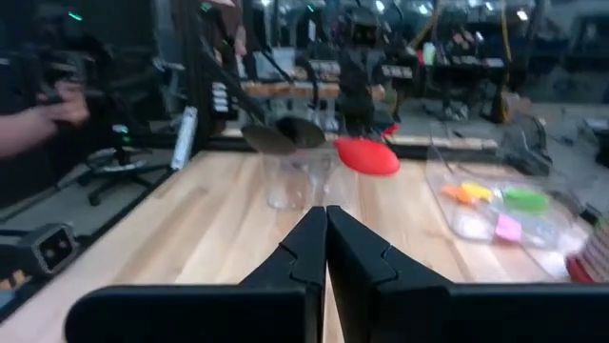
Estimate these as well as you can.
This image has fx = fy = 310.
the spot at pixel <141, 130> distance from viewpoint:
79.1 centimeters
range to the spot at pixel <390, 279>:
6.0 centimeters
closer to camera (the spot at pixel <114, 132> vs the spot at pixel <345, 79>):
the spot at pixel <345, 79>
